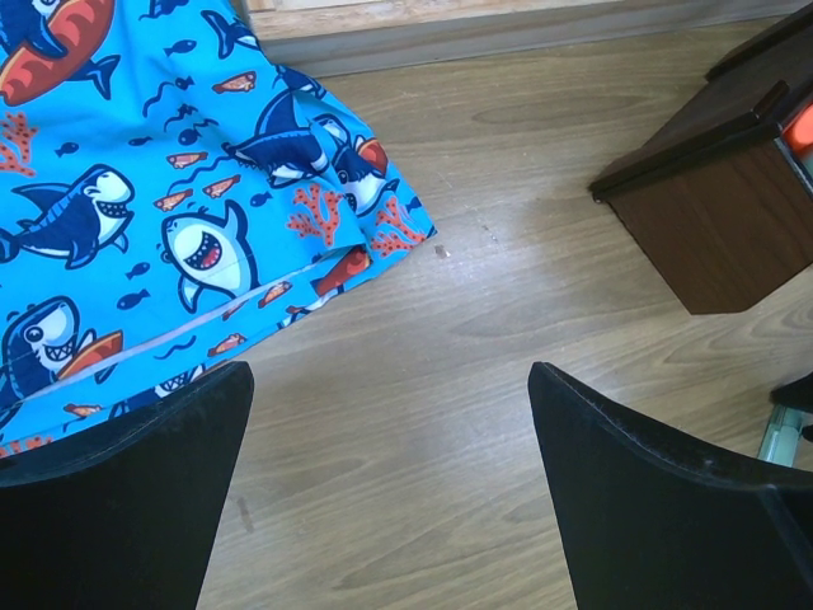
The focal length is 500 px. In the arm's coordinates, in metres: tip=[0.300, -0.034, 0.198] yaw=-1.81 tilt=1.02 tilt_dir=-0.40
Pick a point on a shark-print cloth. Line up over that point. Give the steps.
Shark-print cloth: at (196, 196)
Where the gripper would land: (331, 374)
Gap right in the image ≈ -0.086 m
Gap up in the image ≈ 0.111 m
Image right, in the arm's axes = (cos(yaw), sin(yaw)) = (cos(-1.81), sin(-1.81)) = (-0.237, -0.972)
Image up, in the arm's axes = (-sin(yaw), cos(yaw)) = (0.972, -0.237)
Move = gap right · image right + gap up · image up = -0.086 · (-0.237, -0.972) + 0.111 · (0.972, -0.237) = (0.128, 0.057) m
Target = tip + move = (0.300, -0.034) + (0.128, 0.057) = (0.428, 0.023) m
Length of the move = √(0.128² + 0.057²) = 0.140 m
Already lined up (within 0.02 m)? 0.140 ≥ 0.02, so no
